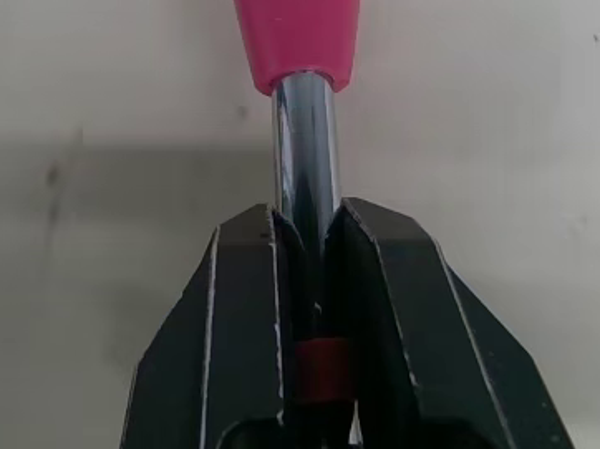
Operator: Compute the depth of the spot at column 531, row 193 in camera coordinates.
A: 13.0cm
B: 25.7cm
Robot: A
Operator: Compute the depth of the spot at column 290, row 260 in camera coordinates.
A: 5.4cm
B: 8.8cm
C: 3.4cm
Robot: B
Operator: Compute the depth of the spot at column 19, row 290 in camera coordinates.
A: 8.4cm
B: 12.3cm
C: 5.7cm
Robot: B
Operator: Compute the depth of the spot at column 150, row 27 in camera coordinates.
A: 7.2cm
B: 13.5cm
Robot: B
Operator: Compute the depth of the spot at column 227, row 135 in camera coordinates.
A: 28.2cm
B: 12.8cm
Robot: B
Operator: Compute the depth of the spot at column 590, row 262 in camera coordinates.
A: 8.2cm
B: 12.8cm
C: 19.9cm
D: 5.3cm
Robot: B
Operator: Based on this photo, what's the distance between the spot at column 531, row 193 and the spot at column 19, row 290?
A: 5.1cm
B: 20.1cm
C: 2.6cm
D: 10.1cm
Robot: D
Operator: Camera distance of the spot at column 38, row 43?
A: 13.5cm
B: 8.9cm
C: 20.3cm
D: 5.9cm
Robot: A
